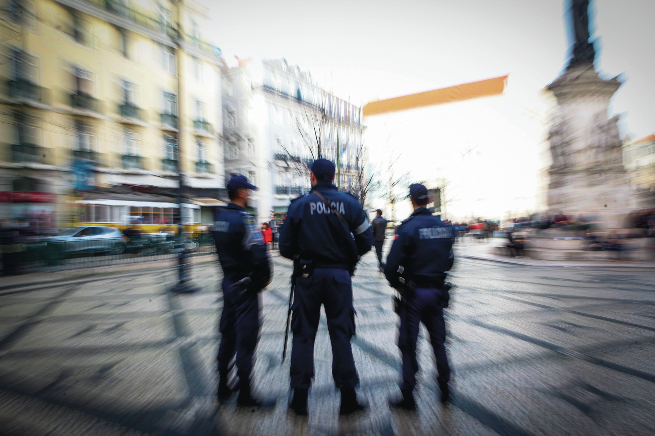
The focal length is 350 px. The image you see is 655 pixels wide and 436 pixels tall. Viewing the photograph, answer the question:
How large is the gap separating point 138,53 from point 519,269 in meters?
20.3

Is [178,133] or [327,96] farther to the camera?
[327,96]

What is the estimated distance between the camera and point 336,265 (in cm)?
243

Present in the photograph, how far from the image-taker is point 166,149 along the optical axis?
2289 centimetres

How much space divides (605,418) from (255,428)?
2.30 meters

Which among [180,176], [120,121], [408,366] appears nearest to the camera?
[408,366]

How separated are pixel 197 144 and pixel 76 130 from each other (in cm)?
854

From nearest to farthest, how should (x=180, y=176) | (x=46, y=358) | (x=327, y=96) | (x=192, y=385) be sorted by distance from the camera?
(x=192, y=385)
(x=46, y=358)
(x=180, y=176)
(x=327, y=96)

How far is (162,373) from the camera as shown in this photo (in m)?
3.17

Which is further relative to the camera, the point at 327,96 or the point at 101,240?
the point at 327,96

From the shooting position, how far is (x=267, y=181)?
32537mm

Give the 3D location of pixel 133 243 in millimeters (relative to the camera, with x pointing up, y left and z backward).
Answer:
(-1037, 7732, -13901)

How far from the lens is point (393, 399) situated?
102 inches

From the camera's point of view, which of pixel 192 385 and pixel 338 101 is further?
pixel 338 101

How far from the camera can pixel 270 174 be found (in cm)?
3263

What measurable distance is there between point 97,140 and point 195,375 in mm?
20503

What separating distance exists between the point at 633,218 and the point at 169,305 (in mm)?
14510

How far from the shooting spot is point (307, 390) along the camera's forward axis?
2.51m

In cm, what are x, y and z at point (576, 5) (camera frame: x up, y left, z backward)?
(806, -944, -1310)

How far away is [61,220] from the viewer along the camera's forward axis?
52.6 feet

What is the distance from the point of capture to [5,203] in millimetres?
14987

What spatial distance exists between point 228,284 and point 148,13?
15.6 meters

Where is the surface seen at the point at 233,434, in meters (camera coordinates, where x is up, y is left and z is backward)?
(-1.36, 0.59, -2.18)
